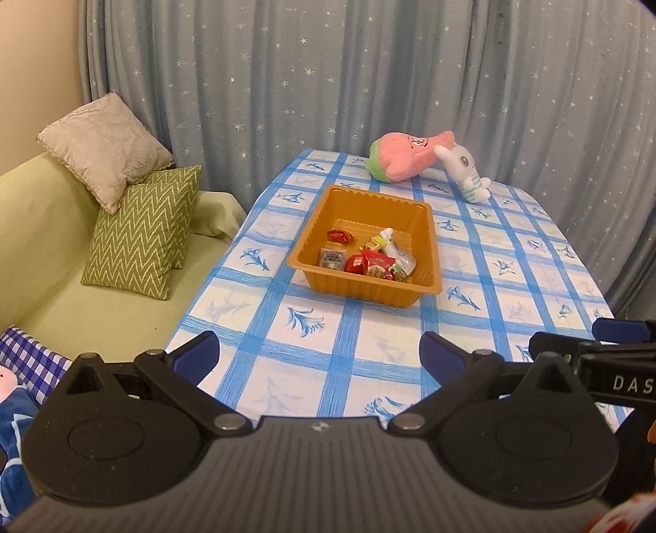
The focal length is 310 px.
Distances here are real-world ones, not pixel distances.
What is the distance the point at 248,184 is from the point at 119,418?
116.8cm

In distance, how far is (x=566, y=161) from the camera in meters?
0.809

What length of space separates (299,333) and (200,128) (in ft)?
3.349

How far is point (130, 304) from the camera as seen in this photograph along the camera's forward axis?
0.826 metres

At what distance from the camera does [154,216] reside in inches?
33.56

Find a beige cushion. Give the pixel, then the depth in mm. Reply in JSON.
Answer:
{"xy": [105, 148], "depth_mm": 816}

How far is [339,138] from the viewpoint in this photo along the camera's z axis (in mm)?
1000

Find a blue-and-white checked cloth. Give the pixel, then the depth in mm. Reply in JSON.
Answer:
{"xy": [513, 254], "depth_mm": 573}

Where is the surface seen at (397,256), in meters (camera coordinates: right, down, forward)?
(0.130, -0.004, 0.502)

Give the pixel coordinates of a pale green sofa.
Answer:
(37, 230)

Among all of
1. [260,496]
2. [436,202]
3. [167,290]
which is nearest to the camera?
[260,496]

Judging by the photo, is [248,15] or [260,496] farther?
[248,15]

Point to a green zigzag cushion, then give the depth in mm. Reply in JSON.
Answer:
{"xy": [144, 234], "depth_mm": 840}

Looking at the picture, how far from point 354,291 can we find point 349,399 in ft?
0.528

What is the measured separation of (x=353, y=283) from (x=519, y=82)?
0.936 meters

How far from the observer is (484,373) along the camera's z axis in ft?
0.253

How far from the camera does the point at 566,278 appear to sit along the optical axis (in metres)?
0.519

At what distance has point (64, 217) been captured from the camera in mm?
783

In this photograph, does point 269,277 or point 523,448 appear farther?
point 269,277

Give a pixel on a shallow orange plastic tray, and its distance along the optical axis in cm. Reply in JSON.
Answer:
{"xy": [427, 246], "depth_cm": 49.2}

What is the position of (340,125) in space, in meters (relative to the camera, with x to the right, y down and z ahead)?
(0.070, -0.454, 0.968)

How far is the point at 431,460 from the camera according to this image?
0.047 m
